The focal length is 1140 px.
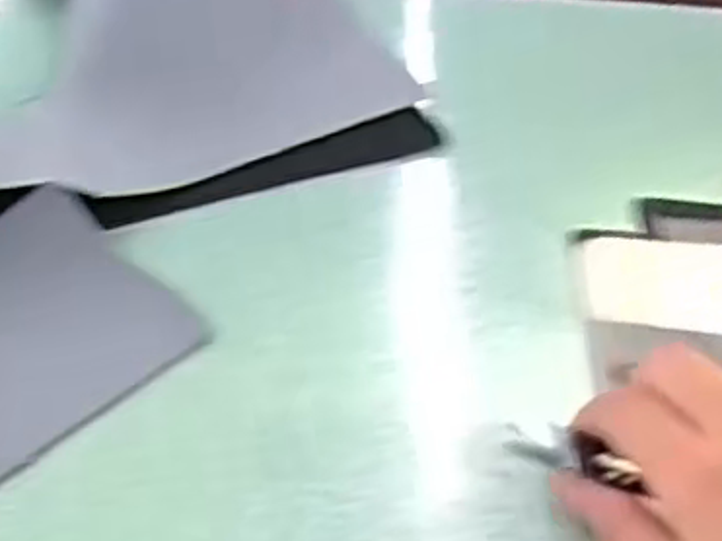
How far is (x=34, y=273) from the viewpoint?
46.3 centimetres

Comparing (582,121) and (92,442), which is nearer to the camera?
(92,442)

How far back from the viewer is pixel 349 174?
0.566 meters

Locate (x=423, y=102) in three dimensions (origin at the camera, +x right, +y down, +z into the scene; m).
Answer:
(0.029, -0.084, 0.597)

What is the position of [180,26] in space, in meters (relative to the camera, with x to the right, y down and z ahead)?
(-0.095, -0.127, 0.598)

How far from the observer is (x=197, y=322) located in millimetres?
462

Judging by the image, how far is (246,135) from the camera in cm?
56.9

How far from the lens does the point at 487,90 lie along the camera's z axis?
60.5 cm

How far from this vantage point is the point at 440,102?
23.52 inches

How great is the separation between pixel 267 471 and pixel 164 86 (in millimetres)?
245

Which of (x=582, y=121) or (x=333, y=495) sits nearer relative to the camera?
(x=333, y=495)

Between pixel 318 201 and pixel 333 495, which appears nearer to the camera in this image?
pixel 333 495

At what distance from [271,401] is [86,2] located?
0.872 ft

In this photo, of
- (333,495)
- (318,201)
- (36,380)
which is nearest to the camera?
(333,495)

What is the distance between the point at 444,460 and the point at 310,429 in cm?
5.0

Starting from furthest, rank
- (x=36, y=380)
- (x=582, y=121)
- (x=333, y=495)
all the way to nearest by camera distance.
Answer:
(x=582, y=121) → (x=36, y=380) → (x=333, y=495)

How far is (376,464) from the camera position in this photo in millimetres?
416

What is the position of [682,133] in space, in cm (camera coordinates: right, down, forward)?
(15.2, -6.5, 60.1)

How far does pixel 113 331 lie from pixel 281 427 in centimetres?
8.6

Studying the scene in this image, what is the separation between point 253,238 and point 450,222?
93 millimetres

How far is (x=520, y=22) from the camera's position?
2.012 feet

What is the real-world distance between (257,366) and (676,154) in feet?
0.850

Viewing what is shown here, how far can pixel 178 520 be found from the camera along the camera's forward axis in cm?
38.2
